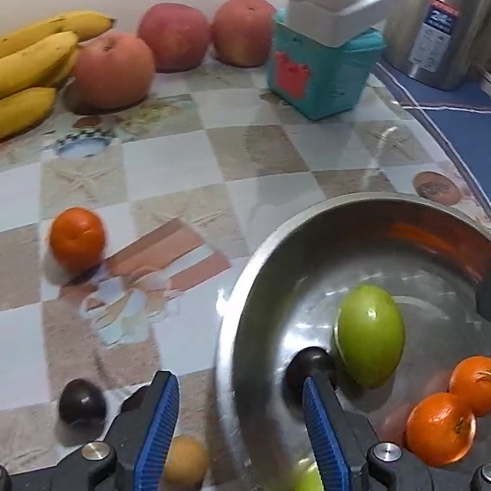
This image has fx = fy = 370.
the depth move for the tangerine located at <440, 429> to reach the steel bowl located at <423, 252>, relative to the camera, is farther
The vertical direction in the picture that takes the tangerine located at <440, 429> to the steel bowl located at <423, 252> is up.
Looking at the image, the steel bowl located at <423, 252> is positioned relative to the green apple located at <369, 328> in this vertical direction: up.
